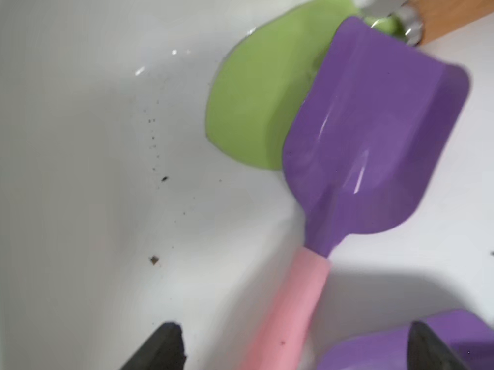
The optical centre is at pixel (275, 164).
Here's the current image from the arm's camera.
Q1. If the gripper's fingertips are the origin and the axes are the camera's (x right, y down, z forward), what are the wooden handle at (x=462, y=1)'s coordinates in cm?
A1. (8.4, -12.1, 6.4)

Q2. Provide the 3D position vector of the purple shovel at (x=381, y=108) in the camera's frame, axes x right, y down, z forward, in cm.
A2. (4.0, -2.0, 14.0)

